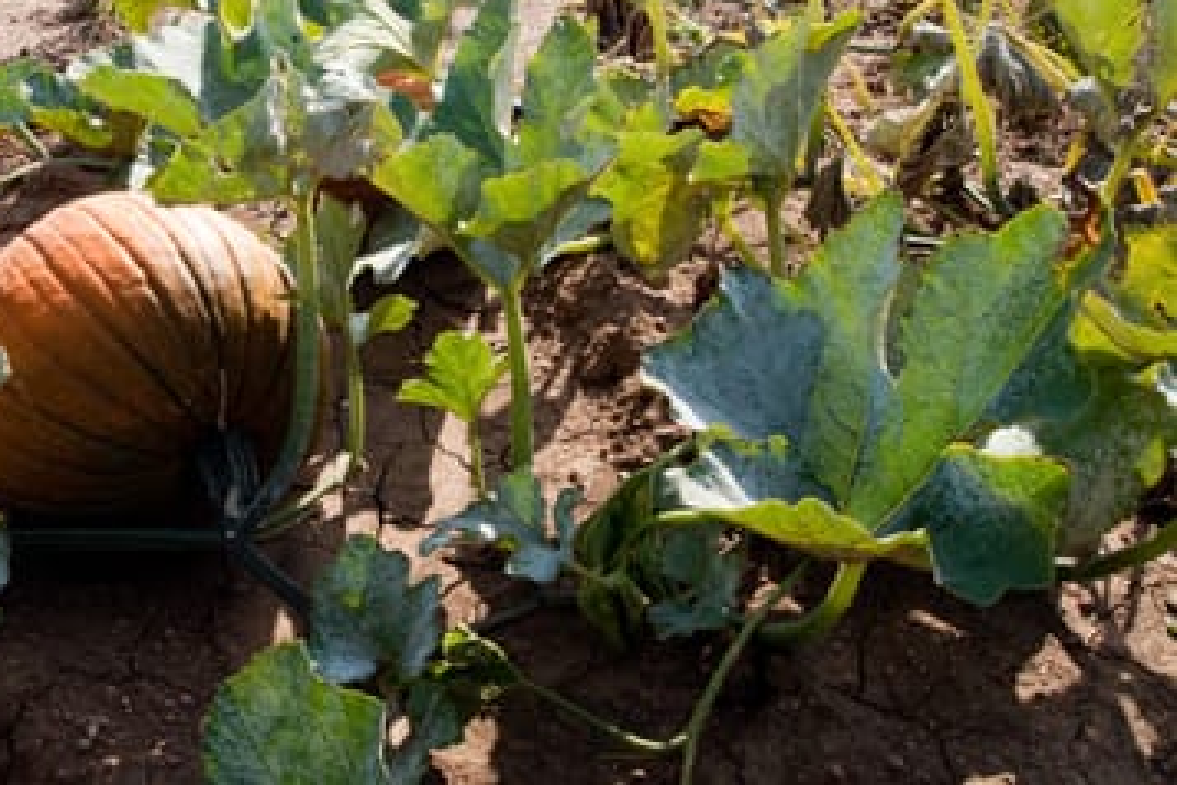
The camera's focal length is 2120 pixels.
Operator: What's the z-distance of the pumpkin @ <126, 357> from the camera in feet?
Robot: 5.5ft
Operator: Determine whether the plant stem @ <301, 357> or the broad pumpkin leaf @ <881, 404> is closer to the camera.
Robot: the broad pumpkin leaf
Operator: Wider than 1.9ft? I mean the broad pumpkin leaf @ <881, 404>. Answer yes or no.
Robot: no
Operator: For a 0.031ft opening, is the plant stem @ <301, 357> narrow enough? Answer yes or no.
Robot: no
